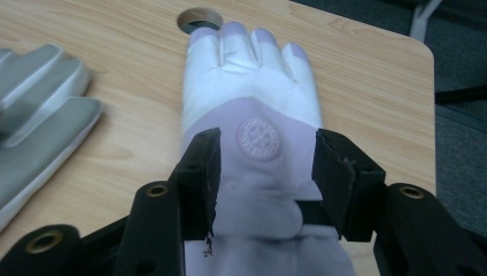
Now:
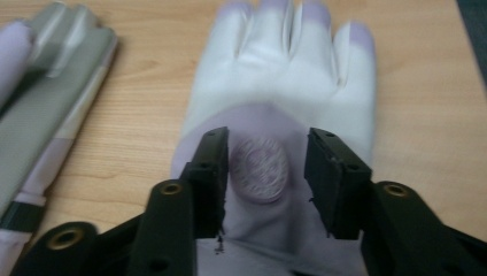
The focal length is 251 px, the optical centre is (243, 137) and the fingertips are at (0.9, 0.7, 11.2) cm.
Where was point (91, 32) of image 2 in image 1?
[72, 103]
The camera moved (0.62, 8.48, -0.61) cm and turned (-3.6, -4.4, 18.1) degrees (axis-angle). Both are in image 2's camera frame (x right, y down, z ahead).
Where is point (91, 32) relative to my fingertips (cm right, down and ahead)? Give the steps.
Same point in image 1: (72, 103)
Lens distortion: small
Corrected for the turn = (72, 103) rotated by (3.6, 4.4, -18.1) degrees = (94, 139)
Parallax in y = 139 - 32 = 107 px
Pixels from centre = 139 - 137 = 2 px
Depth = (focal length * move down - pixels from centre * move ahead) / parallax = (251 * 8.48 - 2 * (-0.61)) / 107 = (2128.48 - (-1.22)) / 107 = 2129.7 / 107 = 19.9 cm
Right of the camera ~ -12.2 cm
Down from the camera ~ -8.4 cm
Offset = (right, down, depth) - fingertips = (-12.2, -8.4, 19.9) - (0.9, 0.7, 11.2) = (-13.1, -9.1, 8.7) cm
Would the fingertips close on that exact spot? no
